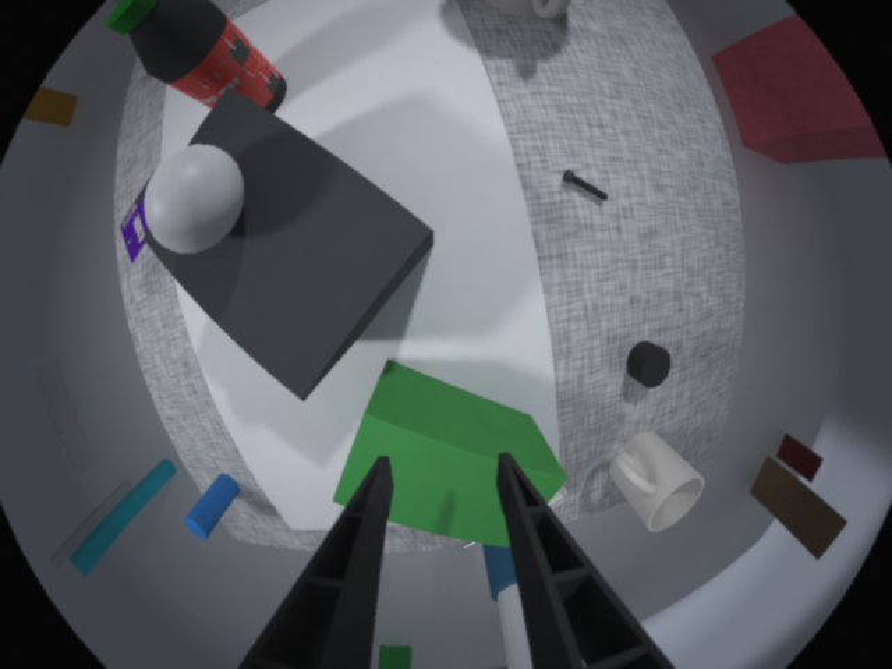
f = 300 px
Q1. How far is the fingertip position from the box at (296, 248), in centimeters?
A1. Close to 9.5 centimeters.

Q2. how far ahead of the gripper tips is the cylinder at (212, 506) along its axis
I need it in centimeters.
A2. 6.7 centimeters.

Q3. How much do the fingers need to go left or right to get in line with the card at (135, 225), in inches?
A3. About 12.1 inches to the left.

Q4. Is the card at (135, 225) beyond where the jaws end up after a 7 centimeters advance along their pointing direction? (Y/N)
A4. Y

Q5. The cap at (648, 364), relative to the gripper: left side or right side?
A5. The answer is right.

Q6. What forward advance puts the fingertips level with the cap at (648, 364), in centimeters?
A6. Estimated 10.2 centimeters.

